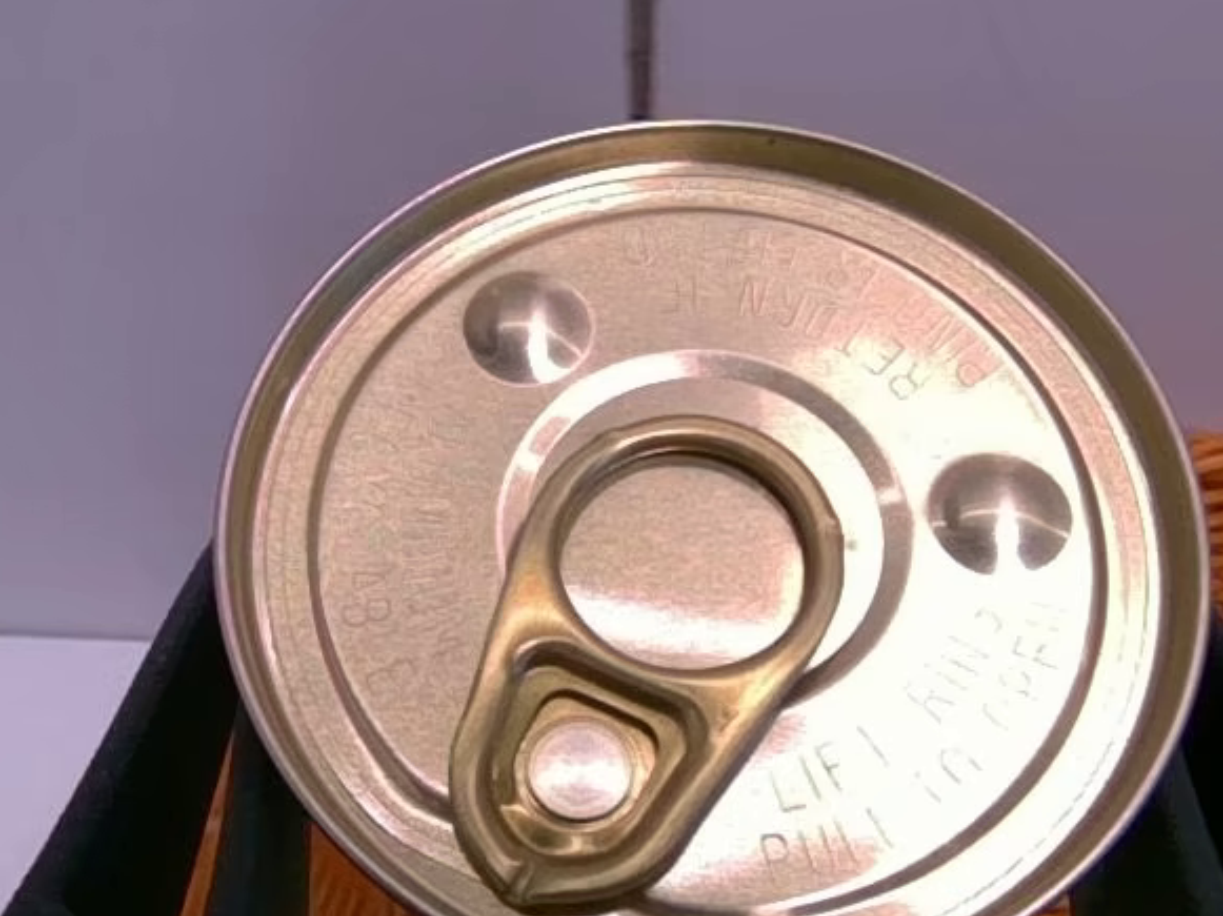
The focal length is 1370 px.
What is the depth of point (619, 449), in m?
0.094
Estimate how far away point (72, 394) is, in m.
0.320
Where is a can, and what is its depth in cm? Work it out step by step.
Pixel: (718, 550)
Edge pixels: (236, 675), (1185, 452)
Size in the image = √((1185 − 236)² + (675 − 452)²) = 975 px
True size ≈ 6.8 cm
Distance from the camera = focal length × true size / size in the image = 1370 × 6.8 / 975 = 9.6 cm
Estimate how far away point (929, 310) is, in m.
0.101
